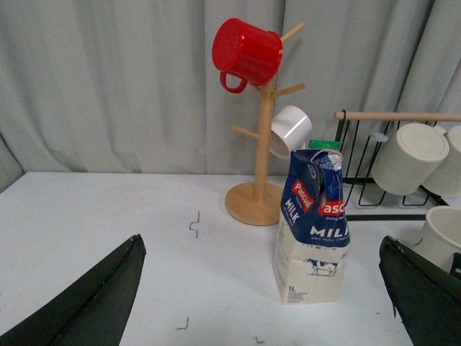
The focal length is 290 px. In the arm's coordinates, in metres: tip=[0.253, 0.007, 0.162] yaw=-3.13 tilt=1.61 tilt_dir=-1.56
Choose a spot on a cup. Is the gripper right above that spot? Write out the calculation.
Cup: at (247, 52)
Going straight down, the gripper lands: below the picture
Offset right in the picture ≈ 0.011 m
Offset up in the picture ≈ 0.293 m
Picture right, in the arm's axes = (cos(yaw), sin(yaw)) = (cos(-3.13), sin(-3.13)) = (-1.000, -0.012)
Picture up, in the arm's axes = (-sin(yaw), cos(yaw)) = (0.012, -1.000)
Move = offset right × picture right + offset up × picture up = 0.011 × (-1.000, -0.012) + 0.293 × (0.012, -1.000) = (-0.007, -0.293) m
Goal = tip + move = (0.253, 0.007) + (-0.007, -0.293) = (0.246, -0.286) m
Distance to move = √((-0.007)² + (-0.293)²) = 0.293 m
Lined up (within 0.02 m)? 0.293 ≥ 0.02, so no
